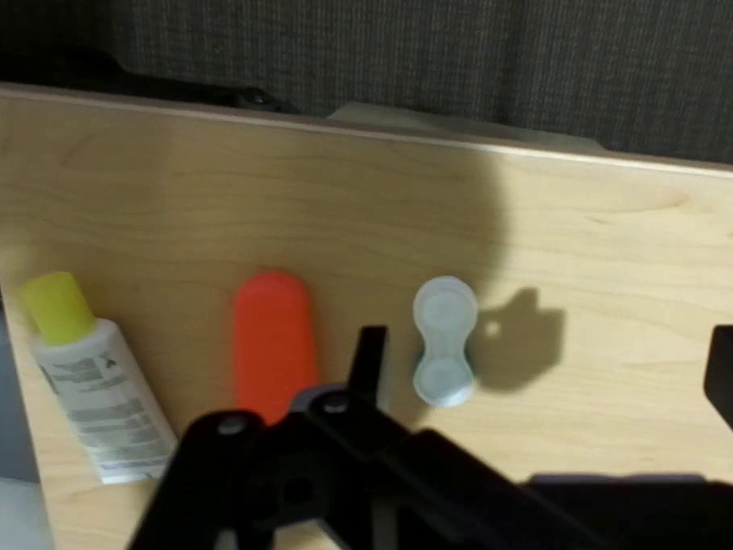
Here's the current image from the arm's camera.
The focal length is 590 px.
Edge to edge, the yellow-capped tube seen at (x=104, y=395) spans 40 mm.
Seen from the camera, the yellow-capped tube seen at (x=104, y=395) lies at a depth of 283 mm.
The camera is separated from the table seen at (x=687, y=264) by 280 mm.
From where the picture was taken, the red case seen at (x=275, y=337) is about 276 mm away.
